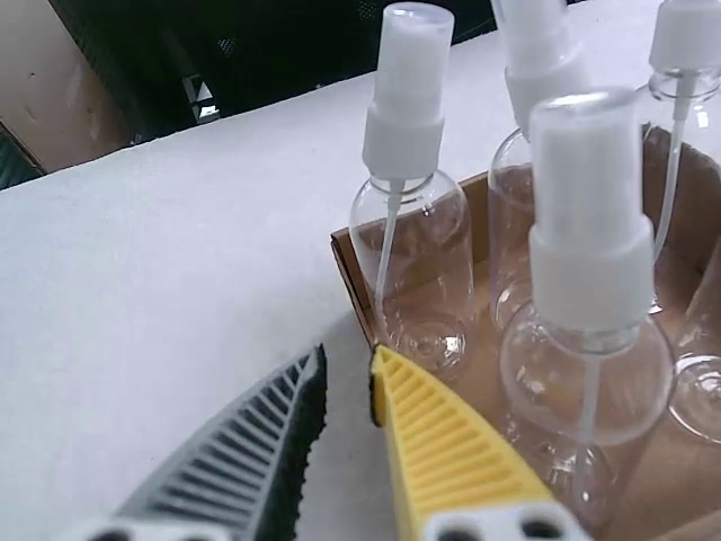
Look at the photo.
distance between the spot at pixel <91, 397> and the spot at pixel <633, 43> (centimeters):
40
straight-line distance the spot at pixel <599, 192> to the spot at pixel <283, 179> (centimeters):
27
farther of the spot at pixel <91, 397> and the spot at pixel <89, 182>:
spot at pixel <89, 182>
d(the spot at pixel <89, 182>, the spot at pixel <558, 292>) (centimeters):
38
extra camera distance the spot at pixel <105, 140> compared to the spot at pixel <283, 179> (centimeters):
73
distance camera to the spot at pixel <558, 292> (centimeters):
10
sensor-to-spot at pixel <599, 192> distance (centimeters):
9
